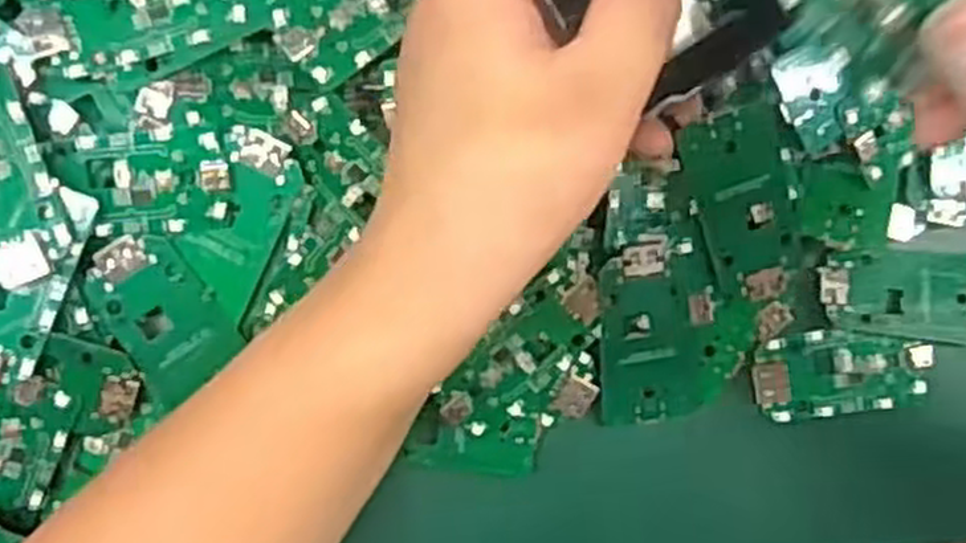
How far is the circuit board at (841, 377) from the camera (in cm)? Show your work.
Edge pixels: (750, 383), (935, 361)
Physical size ≈ 6.5 cm
Size in pixels = √((935 - 750)² + (383 - 361)²) = 186 px
Focal length ≈ 1010 px
Distance from the camera = focal length × physical size / size in pixels = 1010 × 6.5 / 186 = 35.3 cm
